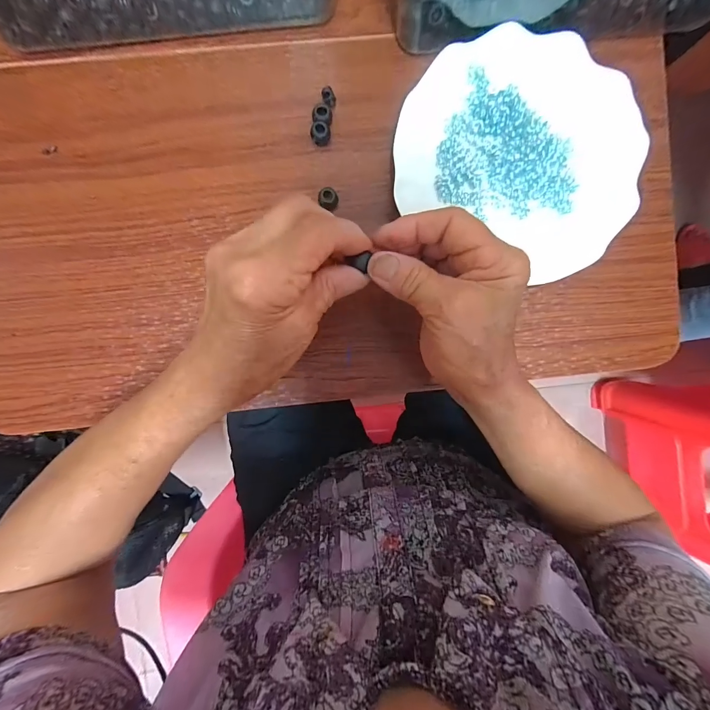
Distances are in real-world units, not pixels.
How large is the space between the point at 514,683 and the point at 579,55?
1.298 ft

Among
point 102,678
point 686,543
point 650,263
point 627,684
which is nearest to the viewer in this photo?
point 627,684

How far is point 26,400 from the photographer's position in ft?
0.881

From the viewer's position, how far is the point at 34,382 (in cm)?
26.7

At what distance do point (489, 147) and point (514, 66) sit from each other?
0.058m

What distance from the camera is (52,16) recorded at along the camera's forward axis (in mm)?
233

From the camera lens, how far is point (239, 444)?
0.403m

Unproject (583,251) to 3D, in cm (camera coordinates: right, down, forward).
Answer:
(17.5, -7.9, 25.4)

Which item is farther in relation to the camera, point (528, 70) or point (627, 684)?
point (528, 70)

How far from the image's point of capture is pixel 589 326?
0.926 ft

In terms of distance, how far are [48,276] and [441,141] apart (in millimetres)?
322

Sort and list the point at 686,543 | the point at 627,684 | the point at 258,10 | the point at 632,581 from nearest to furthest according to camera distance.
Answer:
1. the point at 627,684
2. the point at 632,581
3. the point at 258,10
4. the point at 686,543

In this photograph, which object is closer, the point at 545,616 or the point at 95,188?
the point at 545,616

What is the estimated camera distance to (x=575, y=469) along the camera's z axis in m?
0.239

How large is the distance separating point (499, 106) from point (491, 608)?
337mm

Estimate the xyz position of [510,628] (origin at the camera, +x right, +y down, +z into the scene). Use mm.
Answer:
(76, 133, 161)

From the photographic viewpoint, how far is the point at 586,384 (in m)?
0.854

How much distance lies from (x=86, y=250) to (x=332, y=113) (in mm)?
221

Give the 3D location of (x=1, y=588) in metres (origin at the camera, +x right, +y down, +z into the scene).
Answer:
(-0.201, 0.133, 0.188)

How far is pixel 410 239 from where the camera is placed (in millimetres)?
191

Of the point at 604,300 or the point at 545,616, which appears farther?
the point at 604,300

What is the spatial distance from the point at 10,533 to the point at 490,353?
29.8cm

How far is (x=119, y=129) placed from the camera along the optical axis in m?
0.264
